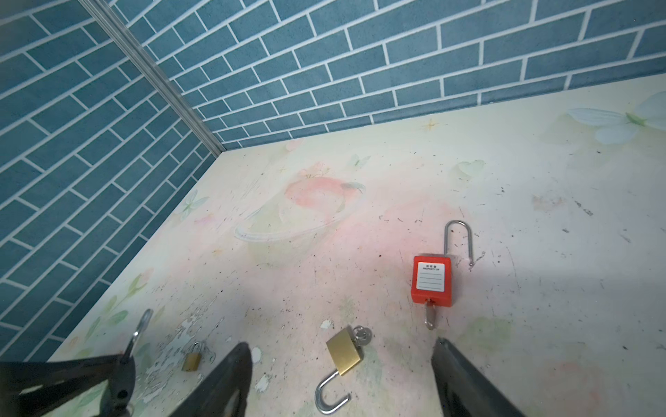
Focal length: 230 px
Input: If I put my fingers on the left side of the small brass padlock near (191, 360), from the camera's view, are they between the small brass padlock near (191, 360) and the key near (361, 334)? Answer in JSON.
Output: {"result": "no"}
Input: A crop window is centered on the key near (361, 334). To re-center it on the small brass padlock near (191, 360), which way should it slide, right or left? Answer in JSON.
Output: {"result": "left"}
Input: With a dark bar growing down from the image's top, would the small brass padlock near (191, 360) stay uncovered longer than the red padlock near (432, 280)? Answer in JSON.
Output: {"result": "yes"}
